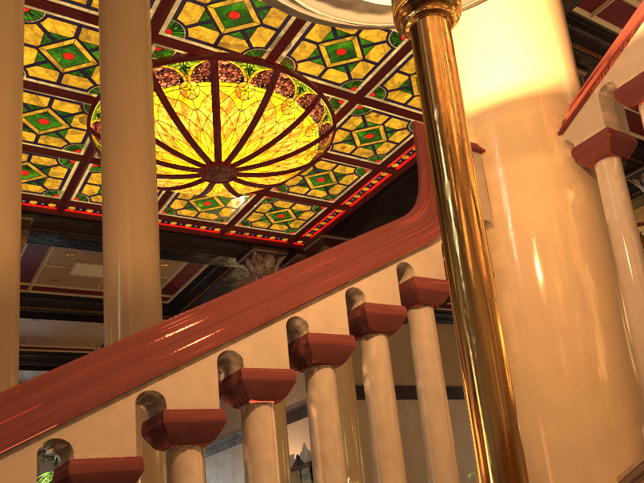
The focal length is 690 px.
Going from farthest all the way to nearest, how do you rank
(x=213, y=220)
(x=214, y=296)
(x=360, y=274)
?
(x=214, y=296)
(x=213, y=220)
(x=360, y=274)

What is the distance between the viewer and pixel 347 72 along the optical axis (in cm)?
822

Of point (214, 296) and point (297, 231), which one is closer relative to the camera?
point (297, 231)

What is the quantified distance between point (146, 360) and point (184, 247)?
35.2ft

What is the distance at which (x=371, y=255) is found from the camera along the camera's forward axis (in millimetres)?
1358

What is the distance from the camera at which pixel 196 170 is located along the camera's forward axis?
28.6 ft

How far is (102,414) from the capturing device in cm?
97

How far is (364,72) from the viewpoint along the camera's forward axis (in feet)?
27.1

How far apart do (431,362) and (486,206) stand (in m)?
0.43

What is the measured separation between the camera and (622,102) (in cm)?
148

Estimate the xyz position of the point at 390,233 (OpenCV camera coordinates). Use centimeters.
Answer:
(14, -2, 145)

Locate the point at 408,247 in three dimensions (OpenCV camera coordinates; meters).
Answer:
(0.18, 0.01, 1.41)

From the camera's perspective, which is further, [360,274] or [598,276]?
[598,276]

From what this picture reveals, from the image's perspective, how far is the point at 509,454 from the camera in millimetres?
648

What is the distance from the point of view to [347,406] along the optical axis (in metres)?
10.5

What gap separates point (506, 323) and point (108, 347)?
0.85 m

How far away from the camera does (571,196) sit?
5.07 ft

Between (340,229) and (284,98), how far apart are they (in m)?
4.10

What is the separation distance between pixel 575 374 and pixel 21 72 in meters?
4.29

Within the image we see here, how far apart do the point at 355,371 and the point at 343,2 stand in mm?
14897

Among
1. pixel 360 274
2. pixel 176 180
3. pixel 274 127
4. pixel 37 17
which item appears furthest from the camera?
pixel 176 180

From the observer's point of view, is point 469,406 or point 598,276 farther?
point 598,276

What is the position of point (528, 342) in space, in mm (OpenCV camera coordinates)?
(445, 214, 1447)
